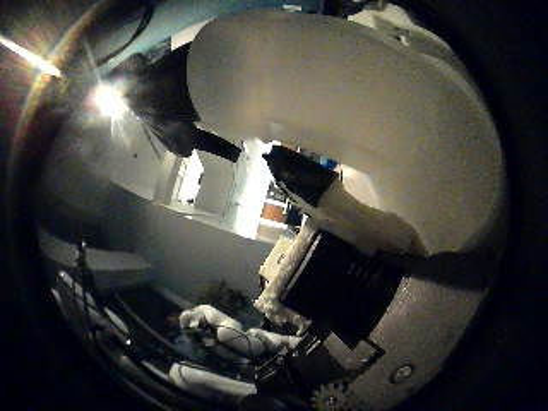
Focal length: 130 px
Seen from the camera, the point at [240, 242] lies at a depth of 6.6 ft.
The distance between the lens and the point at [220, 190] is 10.9 ft.
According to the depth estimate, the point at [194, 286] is 5.9 ft from the camera.
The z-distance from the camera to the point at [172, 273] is 5.9 ft.
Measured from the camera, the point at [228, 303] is 5.9 ft away.
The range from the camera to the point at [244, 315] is 5.8 ft.
